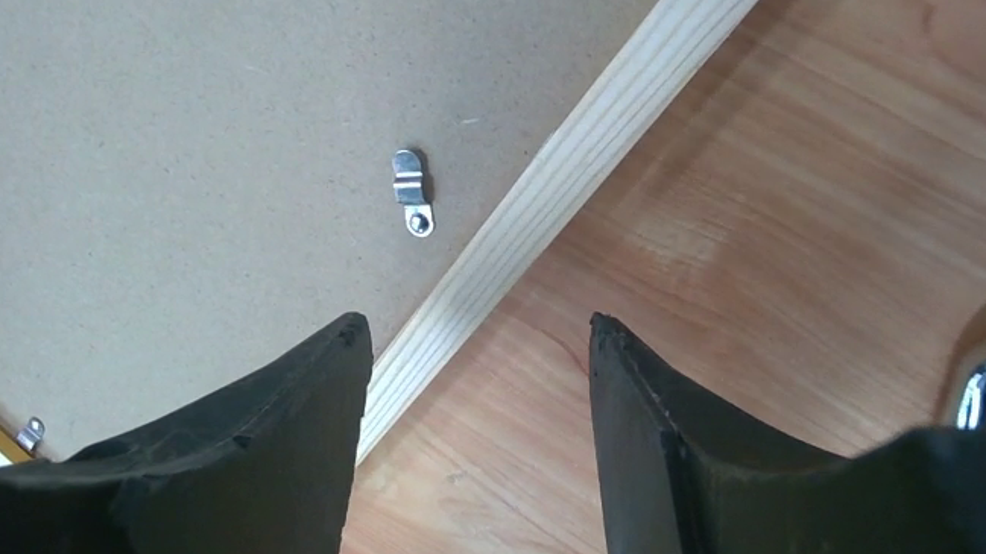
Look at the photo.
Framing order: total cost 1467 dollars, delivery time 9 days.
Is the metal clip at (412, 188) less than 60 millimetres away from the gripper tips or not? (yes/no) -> Yes.
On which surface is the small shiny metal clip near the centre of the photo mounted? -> On the grey-beige panel
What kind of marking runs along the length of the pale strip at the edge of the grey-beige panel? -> Parallel lengthwise grain lines
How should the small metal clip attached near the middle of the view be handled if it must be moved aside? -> Turn it gently around its fastener without bending or prying the metal.
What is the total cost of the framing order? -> 1467 dollars
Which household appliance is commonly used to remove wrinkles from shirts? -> A clothes iron
